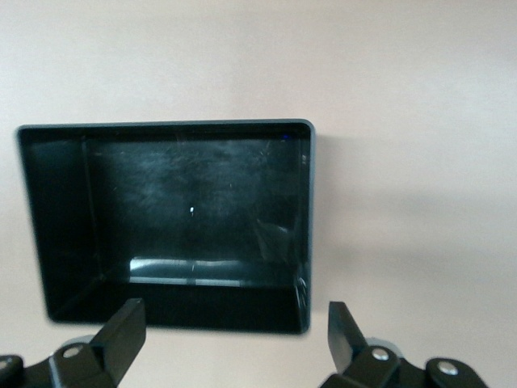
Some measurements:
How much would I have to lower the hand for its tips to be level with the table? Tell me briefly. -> The fingertips are 10.8 inches off the table.
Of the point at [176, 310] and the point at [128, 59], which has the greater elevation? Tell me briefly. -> The one that's higher is the point at [176, 310].
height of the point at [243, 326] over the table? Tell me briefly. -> The point at [243, 326] is 3.6 inches above the table.
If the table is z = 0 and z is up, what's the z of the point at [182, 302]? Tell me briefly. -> The point at [182, 302] is 2.3 inches above the table.
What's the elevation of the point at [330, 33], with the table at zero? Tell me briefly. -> The point at [330, 33] is 0.0 inches above the table.
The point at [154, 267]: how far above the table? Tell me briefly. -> Relative to the table, the height of the point at [154, 267] is 0.6 inches.
